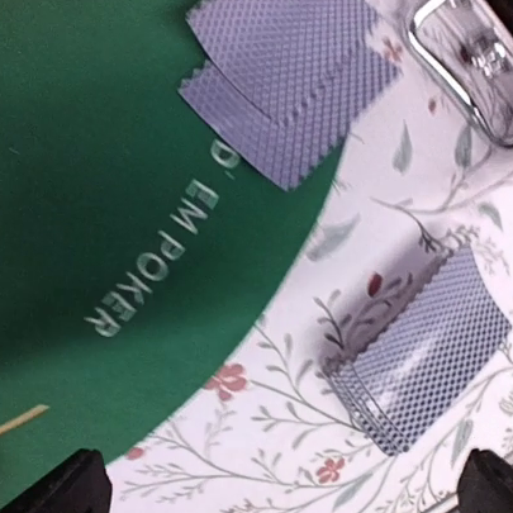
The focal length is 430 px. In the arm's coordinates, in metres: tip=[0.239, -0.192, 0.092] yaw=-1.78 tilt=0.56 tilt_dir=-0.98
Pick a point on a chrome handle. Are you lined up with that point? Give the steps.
Chrome handle: at (487, 53)
Spot straight below the gripper: (202, 378)
Error right in the image ≈ 0.146 m
Error up in the image ≈ 0.157 m
Image right, in the arm's axes = (cos(yaw), sin(yaw)) = (cos(-1.78), sin(-1.78)) = (-0.208, -0.978)
Image up, in the arm's axes = (-sin(yaw), cos(yaw)) = (0.978, -0.208)
Move = error right × image right + error up × image up = 0.146 × (-0.208, -0.978) + 0.157 × (0.978, -0.208) = (0.123, -0.175) m
Target = tip + move = (0.239, -0.192) + (0.123, -0.175) = (0.362, -0.367) m
Length of the move = √(0.123² + (-0.175)²) = 0.214 m
Lined up (within 0.02 m)? 0.214 ≥ 0.02, so no
